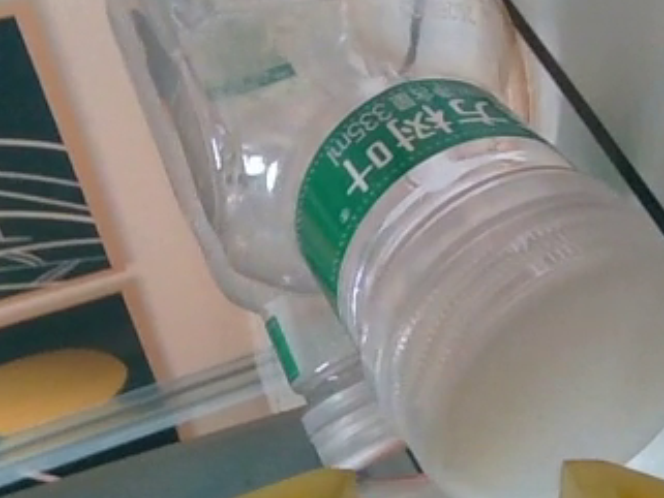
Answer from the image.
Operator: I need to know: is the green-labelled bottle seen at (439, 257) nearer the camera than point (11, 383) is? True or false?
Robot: true
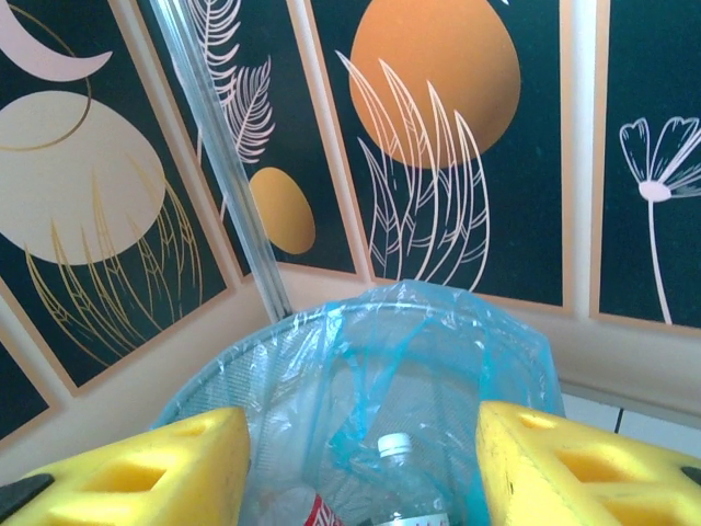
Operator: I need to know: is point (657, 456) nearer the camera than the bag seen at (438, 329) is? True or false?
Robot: true
